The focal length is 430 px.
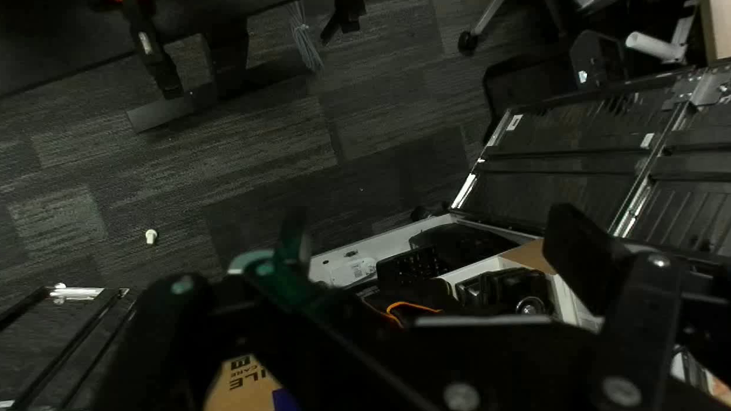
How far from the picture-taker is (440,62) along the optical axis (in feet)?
5.906

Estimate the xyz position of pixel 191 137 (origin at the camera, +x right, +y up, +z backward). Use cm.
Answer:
(-61.2, 23.8, -149.9)

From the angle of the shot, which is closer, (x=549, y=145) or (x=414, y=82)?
(x=549, y=145)

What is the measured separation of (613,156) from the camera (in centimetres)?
103.3

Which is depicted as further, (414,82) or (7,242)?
(414,82)

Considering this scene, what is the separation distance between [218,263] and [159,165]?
400 mm

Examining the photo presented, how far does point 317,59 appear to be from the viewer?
5.227 ft

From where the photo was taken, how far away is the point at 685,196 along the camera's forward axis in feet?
2.708

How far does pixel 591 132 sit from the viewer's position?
1148 mm

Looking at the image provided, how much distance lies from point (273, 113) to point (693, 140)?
1255mm

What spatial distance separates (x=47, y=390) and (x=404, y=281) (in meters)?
0.779

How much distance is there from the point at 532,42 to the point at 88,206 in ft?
6.211

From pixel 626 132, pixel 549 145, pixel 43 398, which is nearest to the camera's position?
pixel 43 398

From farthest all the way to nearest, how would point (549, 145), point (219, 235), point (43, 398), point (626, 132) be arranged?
point (219, 235)
point (549, 145)
point (626, 132)
point (43, 398)

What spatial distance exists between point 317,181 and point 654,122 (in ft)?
3.575

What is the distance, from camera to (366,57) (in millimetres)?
1696

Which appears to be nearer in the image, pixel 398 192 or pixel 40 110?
pixel 40 110

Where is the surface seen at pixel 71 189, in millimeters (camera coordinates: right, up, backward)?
(-964, 51, -1403)

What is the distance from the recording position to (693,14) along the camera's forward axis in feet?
4.202

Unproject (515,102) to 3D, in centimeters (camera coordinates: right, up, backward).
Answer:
(58.8, 40.7, -167.6)

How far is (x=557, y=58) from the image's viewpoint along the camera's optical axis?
1.407 metres

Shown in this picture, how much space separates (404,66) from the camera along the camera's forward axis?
175.0cm

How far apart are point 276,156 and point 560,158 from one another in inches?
38.06
